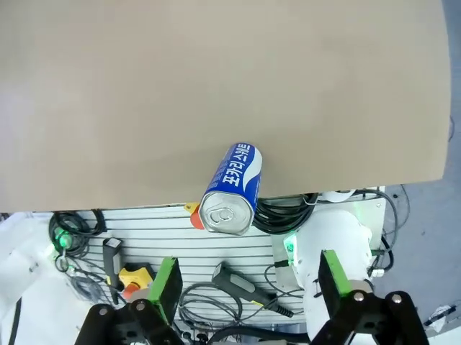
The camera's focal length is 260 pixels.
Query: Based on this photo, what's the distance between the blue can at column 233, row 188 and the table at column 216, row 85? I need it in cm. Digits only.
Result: 13.8
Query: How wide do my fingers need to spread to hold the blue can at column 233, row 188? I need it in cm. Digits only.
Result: 4.6
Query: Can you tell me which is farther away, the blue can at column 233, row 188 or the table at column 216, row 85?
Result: table
